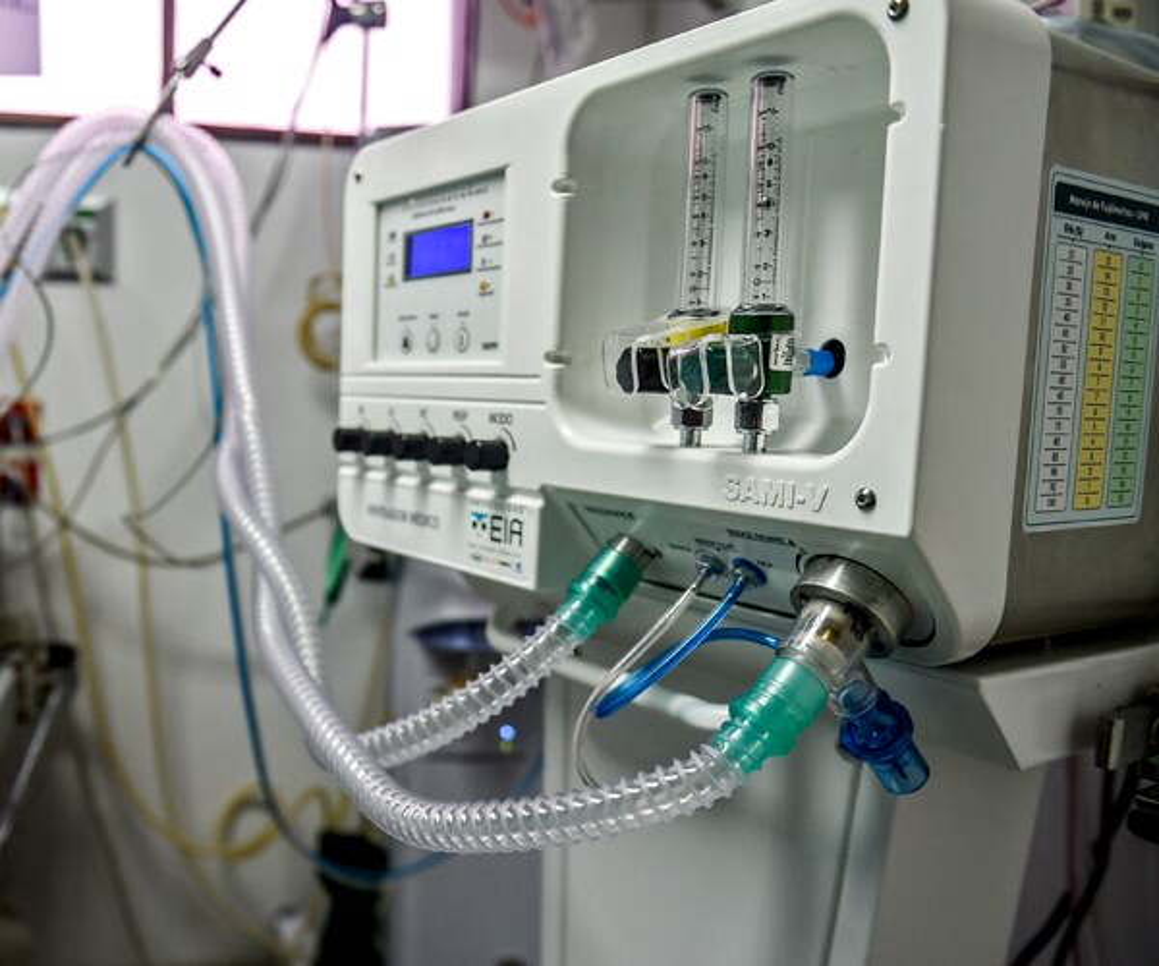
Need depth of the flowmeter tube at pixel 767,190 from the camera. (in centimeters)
Roughly 74.8 cm.
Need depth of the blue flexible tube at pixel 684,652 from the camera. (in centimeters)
Roughly 73.7 cm.
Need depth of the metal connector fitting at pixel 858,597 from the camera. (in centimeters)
Roughly 68.8 cm.
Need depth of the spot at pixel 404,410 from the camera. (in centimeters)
Roughly 93.5 cm.
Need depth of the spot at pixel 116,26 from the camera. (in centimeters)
Roughly 102.1 cm.
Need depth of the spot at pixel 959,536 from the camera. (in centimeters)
Roughly 66.3 cm.
